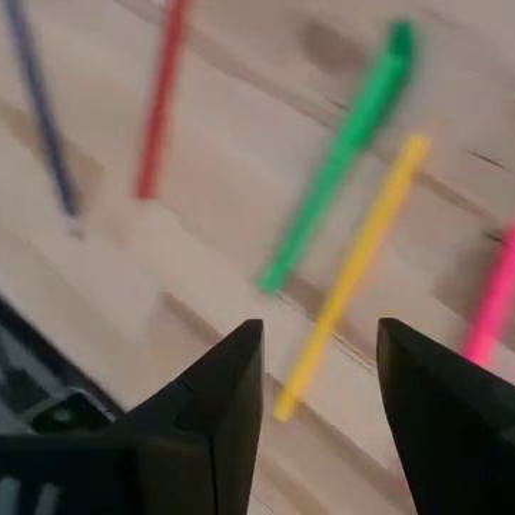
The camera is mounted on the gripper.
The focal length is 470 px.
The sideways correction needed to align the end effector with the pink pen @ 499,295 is eight centimetres to the right.
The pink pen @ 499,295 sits twenty centimetres from the camera.
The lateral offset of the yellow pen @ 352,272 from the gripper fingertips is two centimetres to the right.
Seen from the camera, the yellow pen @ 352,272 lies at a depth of twenty-two centimetres.
